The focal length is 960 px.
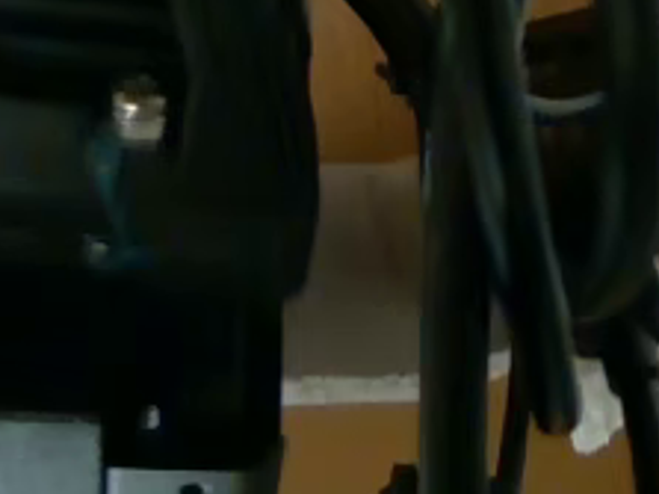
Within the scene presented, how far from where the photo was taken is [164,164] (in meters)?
0.109

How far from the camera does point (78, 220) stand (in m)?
0.110

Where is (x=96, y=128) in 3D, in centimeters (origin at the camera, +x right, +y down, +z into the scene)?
(-2.5, -1.3, 10.9)

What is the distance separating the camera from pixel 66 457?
0.115 metres

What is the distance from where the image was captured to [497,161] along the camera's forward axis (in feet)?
0.308

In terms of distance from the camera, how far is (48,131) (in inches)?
4.28

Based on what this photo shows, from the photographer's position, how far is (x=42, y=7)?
10.9 centimetres

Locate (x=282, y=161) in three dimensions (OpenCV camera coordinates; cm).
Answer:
(-0.5, -1.0, 10.8)

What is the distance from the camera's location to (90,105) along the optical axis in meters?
0.110

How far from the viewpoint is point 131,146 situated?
0.109m

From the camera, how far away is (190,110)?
0.349 ft

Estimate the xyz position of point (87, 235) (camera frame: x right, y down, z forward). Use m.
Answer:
(-0.026, -0.001, 0.111)
